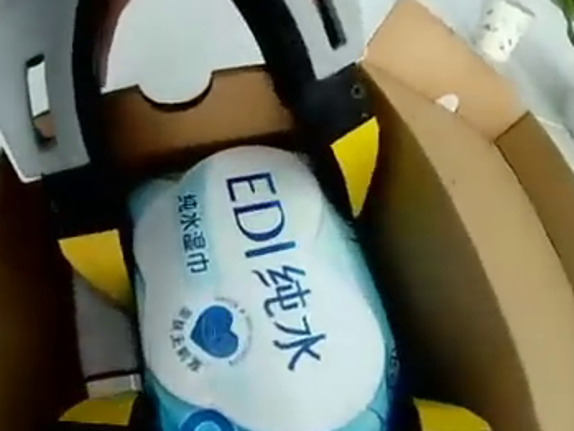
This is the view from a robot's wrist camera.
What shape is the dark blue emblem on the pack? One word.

heart

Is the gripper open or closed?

The gripper is open, with its jaws spread apart.

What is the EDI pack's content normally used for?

wiping skin or surfaces clean

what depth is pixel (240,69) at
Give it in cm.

12.5 centimetres.

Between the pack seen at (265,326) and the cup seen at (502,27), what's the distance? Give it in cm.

42.3 centimetres.

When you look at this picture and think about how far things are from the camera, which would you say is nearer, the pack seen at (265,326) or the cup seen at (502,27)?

The pack.

